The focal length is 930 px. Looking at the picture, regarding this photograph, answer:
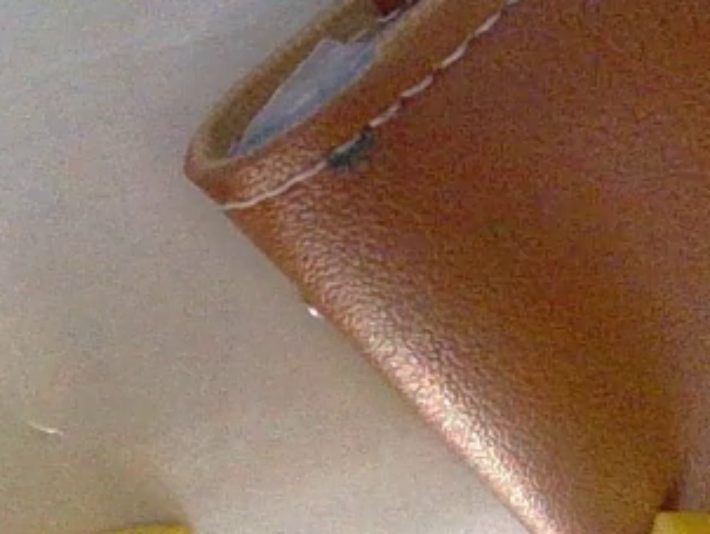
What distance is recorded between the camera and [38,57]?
0.229 feet

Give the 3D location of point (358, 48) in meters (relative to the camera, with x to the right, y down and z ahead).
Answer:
(0.000, -0.016, 0.067)

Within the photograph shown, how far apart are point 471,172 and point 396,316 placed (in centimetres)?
1.2

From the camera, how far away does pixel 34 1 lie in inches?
2.68

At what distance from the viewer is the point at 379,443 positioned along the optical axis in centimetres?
9.4

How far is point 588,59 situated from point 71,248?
4.4cm

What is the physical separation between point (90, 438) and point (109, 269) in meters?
0.02

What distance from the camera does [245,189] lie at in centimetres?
6.3

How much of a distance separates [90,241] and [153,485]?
25mm

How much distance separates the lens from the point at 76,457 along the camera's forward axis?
0.09 metres

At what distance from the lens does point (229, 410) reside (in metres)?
0.09

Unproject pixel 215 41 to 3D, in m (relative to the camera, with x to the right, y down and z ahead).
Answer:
(-0.011, -0.018, 0.073)

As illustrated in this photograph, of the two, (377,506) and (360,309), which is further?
(377,506)

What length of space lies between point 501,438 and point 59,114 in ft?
0.15

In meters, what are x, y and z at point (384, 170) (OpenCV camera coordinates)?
(0.002, -0.007, 0.064)

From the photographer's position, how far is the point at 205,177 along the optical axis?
6.5 centimetres

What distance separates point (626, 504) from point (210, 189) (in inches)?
1.93

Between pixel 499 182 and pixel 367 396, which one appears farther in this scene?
pixel 367 396

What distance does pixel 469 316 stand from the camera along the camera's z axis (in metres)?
0.07

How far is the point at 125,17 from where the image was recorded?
0.07 meters

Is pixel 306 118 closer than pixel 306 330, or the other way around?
pixel 306 118
